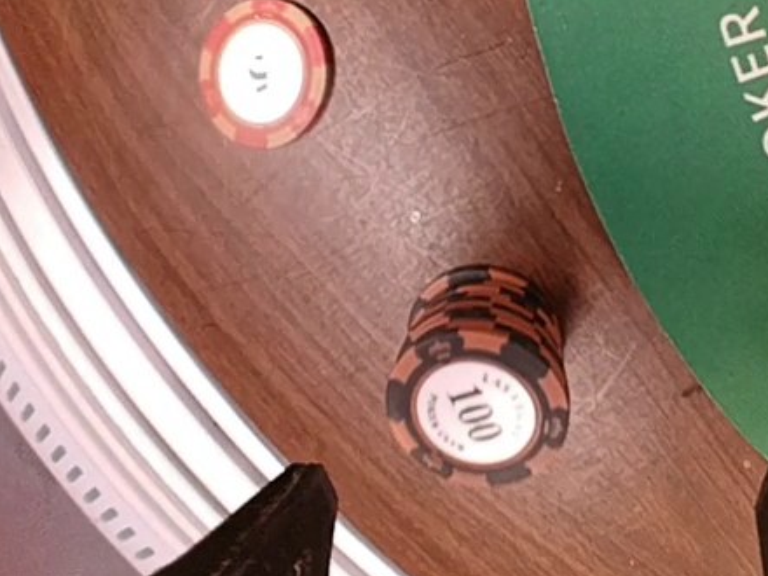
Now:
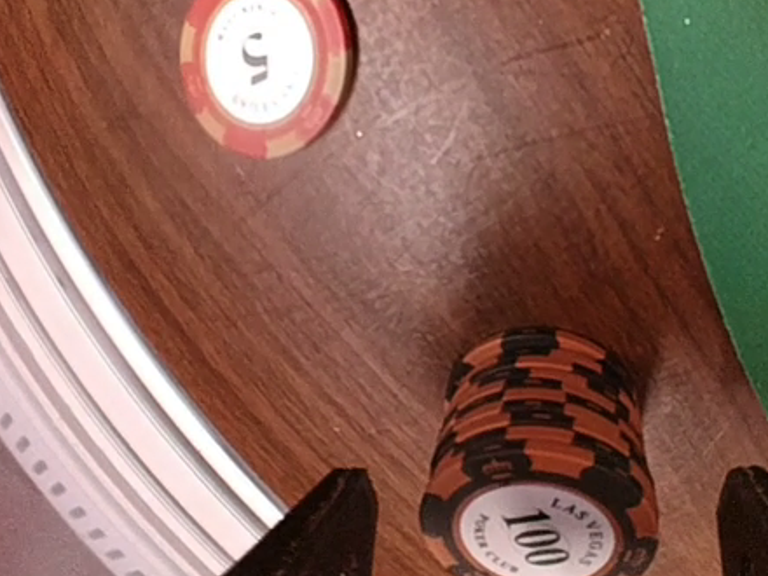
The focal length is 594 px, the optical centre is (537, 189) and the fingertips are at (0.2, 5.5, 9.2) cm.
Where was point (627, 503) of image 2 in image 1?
[538, 374]
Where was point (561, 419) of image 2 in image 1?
[487, 316]
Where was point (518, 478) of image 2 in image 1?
[455, 357]
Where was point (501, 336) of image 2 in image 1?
[447, 274]
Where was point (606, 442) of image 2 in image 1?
[521, 330]
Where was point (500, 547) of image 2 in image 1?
[448, 425]
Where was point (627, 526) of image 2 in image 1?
[542, 396]
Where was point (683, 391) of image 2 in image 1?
[594, 315]
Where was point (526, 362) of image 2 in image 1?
[464, 288]
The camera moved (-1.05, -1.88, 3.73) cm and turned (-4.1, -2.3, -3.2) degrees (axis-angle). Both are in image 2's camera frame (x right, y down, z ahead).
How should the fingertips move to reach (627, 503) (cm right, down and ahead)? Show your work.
Same point in image 1: (538, 374)
Lens distortion: too large to triangulate
Depth by eye ≈ 8.0 cm
Right of the camera ≈ 1.4 cm
Down from the camera ≈ 4.7 cm
Offset = (right, down, depth) - fingertips = (1.4, 4.7, 8.0) - (0.2, 5.5, 9.2) = (1.2, -0.8, -1.2) cm
Would the fingertips close on that exact spot? maybe
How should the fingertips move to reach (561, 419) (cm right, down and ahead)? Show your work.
Same point in image 1: (487, 316)
Lens distortion: too large to triangulate
Depth by eye ≈ 8.8 cm
Right of the camera ≈ 0.4 cm
Down from the camera ≈ 3.6 cm
Offset = (right, down, depth) - fingertips = (0.4, 3.6, 8.8) - (0.2, 5.5, 9.2) = (0.2, -1.9, -0.4) cm
Would the fingertips close on that exact spot? no
